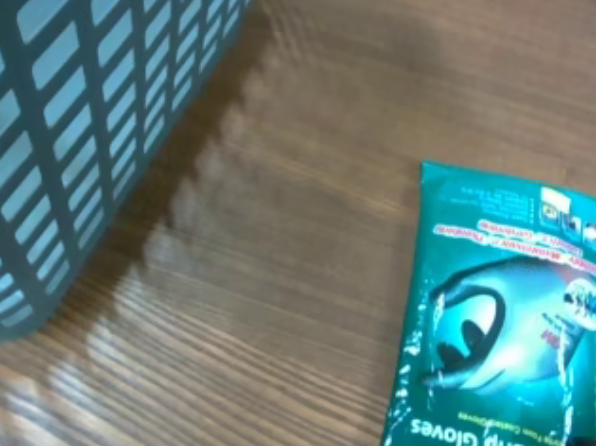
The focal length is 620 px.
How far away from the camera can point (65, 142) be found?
25.3cm

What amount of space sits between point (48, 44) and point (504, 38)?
0.417 m

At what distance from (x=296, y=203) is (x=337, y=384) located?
0.416ft

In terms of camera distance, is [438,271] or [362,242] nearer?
[438,271]

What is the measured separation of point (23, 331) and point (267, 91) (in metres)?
0.247

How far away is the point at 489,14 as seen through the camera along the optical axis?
537 millimetres

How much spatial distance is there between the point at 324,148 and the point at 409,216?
78 millimetres

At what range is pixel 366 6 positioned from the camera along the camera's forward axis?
52.5 centimetres

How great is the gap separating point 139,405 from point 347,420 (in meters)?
0.121

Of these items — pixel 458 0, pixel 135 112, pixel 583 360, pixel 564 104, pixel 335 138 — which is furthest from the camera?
pixel 458 0

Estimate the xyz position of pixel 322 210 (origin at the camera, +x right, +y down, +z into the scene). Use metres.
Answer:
(0.016, -0.008, 0.422)

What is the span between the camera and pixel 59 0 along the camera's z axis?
0.203 meters

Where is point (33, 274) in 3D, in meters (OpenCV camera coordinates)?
(-0.127, 0.025, 0.286)

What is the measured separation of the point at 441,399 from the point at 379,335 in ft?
0.179

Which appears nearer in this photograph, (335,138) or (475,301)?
(475,301)

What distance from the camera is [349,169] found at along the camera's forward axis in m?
0.441

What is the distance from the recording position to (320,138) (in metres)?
0.451

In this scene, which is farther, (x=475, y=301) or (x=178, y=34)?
(x=475, y=301)

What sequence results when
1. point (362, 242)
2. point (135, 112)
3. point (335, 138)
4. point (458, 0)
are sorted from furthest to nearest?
point (458, 0)
point (335, 138)
point (362, 242)
point (135, 112)

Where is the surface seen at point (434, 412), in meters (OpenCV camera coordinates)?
(0.076, 0.107, 0.345)

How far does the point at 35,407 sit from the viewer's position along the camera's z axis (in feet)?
1.105

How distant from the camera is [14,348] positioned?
35.1 cm

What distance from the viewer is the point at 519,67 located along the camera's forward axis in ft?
1.674
